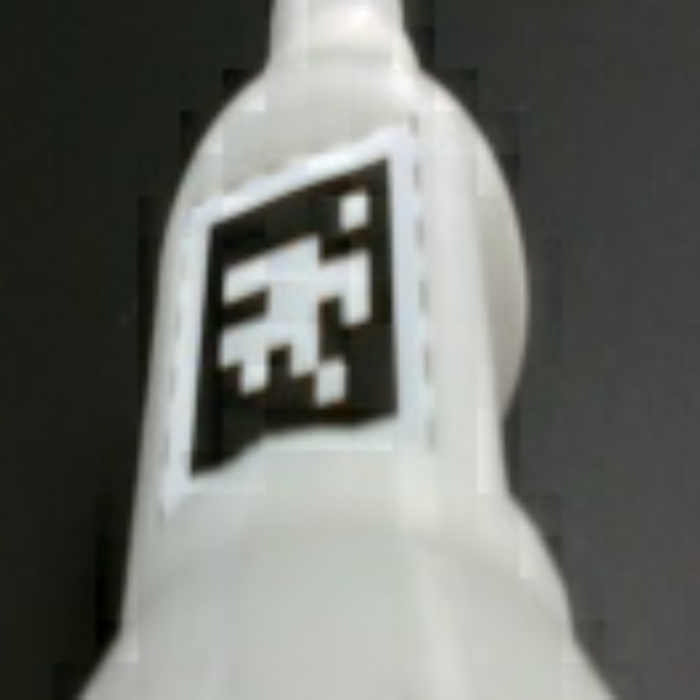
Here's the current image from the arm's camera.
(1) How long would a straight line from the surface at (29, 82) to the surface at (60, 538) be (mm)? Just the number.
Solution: 52
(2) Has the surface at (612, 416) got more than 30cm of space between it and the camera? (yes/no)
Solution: no
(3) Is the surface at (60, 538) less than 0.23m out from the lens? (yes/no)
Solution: yes
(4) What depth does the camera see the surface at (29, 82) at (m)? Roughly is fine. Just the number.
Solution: 0.14
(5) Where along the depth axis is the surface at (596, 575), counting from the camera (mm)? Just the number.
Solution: 126
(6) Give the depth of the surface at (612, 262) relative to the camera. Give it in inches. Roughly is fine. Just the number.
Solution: 6
